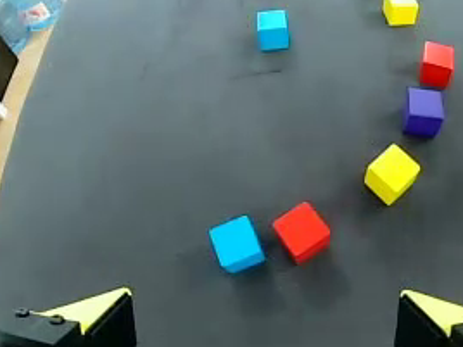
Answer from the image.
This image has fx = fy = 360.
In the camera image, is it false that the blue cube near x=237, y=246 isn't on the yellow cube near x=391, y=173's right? No.
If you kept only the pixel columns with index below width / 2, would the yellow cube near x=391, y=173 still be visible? No.
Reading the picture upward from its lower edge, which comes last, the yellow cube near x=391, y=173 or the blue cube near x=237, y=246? The yellow cube.
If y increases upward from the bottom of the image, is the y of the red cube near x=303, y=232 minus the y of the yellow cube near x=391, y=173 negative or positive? Negative.
